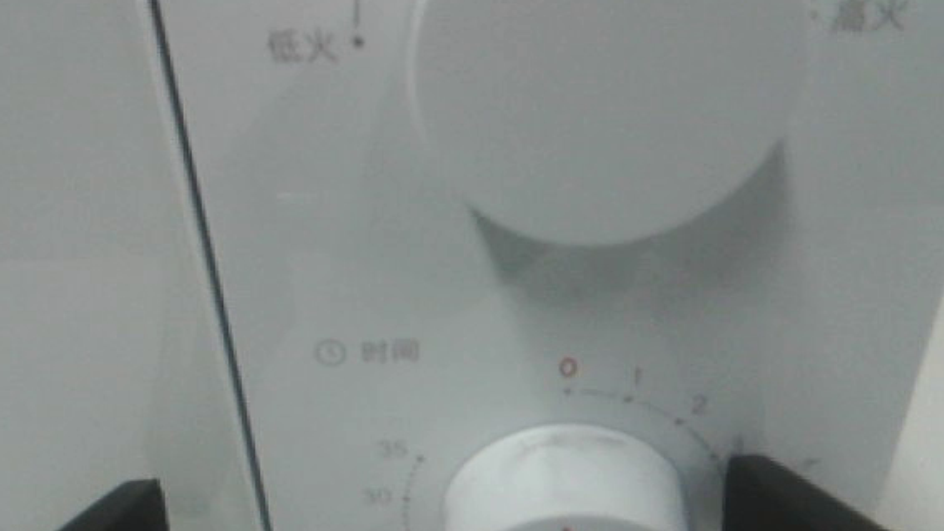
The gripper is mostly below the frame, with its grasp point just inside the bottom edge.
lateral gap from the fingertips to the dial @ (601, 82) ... right 1.4 cm
